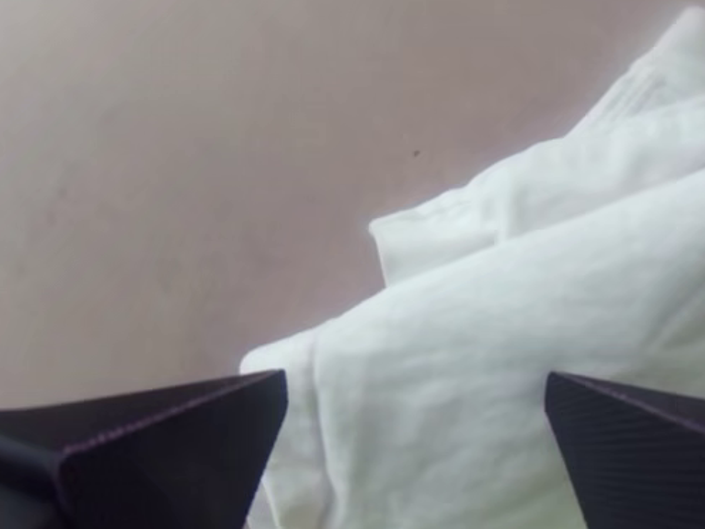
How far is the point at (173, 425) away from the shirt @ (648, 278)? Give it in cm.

about 10.9 cm

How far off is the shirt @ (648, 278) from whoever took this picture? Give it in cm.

about 10.6 cm

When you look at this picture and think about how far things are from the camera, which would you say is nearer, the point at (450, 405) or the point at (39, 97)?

the point at (450, 405)

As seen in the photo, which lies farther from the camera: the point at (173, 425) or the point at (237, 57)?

the point at (237, 57)

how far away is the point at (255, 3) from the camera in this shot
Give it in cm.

about 14.7 cm

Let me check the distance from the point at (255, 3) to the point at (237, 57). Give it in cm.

about 2.0 cm

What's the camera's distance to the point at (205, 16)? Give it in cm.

about 15.0 cm

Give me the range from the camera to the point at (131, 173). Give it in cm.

about 16.1 cm

